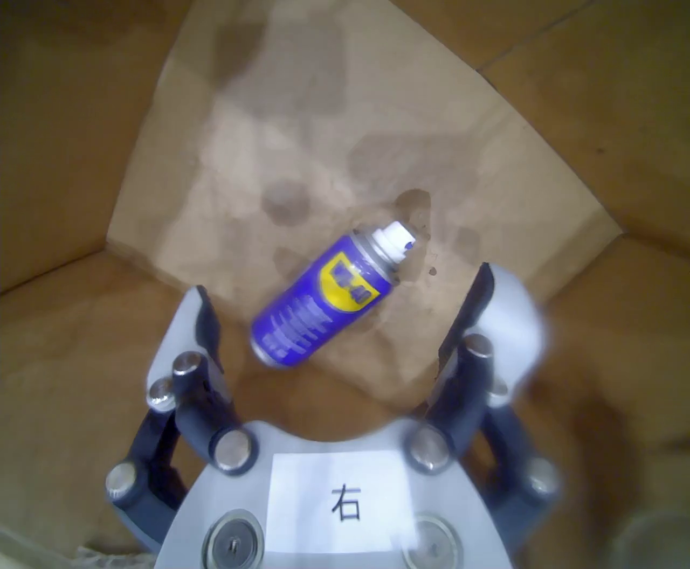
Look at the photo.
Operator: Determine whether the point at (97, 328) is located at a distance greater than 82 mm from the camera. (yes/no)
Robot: yes
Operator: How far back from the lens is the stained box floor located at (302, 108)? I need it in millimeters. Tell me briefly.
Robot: 142 mm from the camera.
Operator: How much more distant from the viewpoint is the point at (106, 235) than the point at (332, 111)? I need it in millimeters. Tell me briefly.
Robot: It's 36 mm deeper.
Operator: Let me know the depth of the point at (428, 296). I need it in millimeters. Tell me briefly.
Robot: Roughly 187 mm from the viewpoint.
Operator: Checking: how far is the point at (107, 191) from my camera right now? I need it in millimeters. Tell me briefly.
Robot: Maybe 154 mm.
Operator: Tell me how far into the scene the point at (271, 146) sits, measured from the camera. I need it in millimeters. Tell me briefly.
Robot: Maybe 151 mm.
